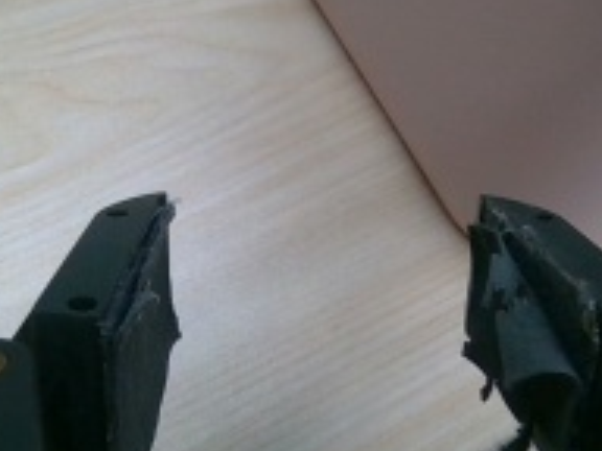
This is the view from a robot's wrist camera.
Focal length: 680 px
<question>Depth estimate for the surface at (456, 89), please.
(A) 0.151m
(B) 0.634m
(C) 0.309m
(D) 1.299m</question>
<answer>(A)</answer>
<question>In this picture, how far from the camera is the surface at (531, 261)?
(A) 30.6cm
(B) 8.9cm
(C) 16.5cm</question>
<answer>(B)</answer>
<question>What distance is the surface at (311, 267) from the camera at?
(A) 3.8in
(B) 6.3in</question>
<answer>(B)</answer>
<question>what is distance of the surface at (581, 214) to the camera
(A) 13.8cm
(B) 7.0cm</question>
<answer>(A)</answer>
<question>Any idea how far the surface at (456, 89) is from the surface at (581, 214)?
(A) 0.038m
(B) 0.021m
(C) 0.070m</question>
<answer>(A)</answer>
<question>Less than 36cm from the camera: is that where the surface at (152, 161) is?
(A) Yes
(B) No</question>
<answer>(A)</answer>
